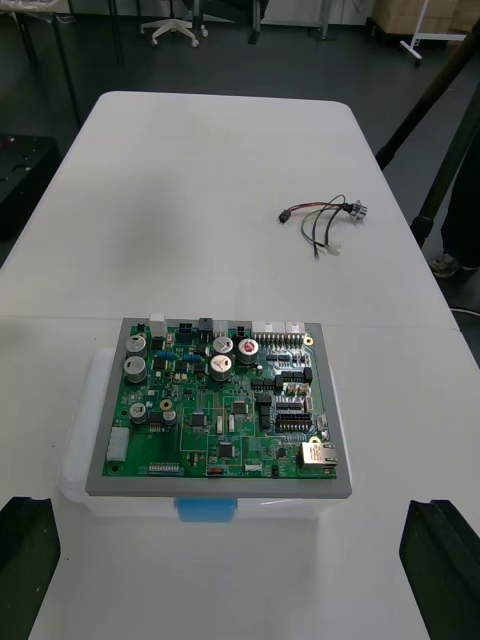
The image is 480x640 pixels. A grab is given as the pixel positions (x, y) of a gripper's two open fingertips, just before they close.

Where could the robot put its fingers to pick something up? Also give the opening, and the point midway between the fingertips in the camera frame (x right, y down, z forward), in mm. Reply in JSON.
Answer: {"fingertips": [[200, 359], [268, 364]], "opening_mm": 59, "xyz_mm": [0, 36, 343]}

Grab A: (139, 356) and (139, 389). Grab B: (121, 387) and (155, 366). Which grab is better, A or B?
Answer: B

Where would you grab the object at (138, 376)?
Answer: [[114, 373], [159, 372]]

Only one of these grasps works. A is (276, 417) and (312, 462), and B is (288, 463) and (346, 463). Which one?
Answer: B

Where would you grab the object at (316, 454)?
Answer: [[298, 434], [337, 481]]

